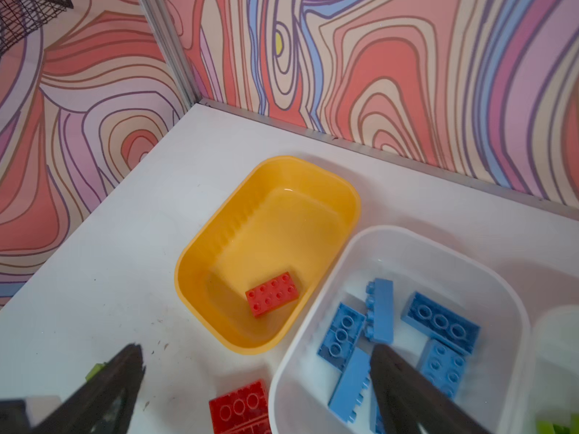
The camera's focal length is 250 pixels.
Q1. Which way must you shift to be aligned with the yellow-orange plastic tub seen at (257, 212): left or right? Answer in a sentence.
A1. To reach the yellow-orange plastic tub seen at (257, 212), the hand has to go right.

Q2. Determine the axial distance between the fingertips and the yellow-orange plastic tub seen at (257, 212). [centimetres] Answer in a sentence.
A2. Along the tool axis, the yellow-orange plastic tub seen at (257, 212) sits beyond the tool tip by 30.5 centimetres.

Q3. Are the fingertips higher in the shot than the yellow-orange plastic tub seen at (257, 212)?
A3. No.

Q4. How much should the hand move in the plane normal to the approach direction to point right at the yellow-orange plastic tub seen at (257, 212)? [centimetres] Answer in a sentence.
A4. The alignment correction needed for the yellow-orange plastic tub seen at (257, 212) in the gripper's frame is 1.1 centimetres to the right and 8.9 centimetres down.

